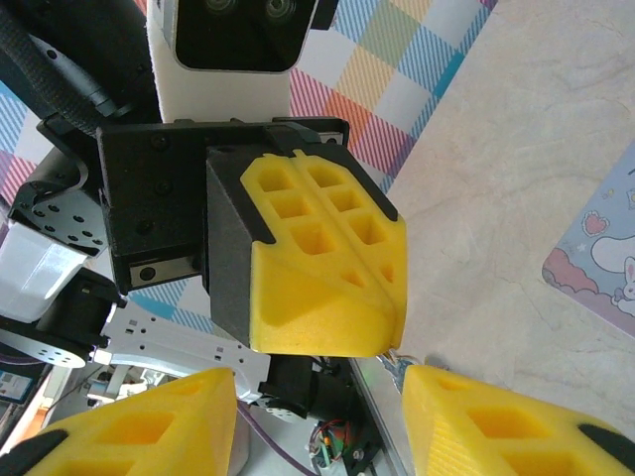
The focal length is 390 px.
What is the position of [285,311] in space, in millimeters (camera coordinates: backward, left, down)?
(-98, 7, 18)

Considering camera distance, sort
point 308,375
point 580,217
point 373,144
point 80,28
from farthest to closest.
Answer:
point 373,144, point 308,375, point 580,217, point 80,28

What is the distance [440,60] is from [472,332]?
540 mm

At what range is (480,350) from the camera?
1.295 ft

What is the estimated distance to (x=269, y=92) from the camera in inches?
5.62

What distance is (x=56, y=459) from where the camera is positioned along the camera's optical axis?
58mm

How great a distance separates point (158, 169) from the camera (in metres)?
0.124

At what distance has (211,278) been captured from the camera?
0.127m

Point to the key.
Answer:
(399, 367)

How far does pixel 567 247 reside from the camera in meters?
0.272

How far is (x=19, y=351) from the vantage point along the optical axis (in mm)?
401

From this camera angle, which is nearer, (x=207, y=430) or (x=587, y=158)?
(x=207, y=430)

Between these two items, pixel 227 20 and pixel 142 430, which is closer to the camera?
pixel 142 430

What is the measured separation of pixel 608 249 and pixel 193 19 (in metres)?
0.270

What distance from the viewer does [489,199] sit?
0.470 meters

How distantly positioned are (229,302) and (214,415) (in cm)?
4.2

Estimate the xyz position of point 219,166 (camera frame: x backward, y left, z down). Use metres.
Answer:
(-0.109, 0.026, -0.021)

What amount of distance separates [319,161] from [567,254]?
0.230 m
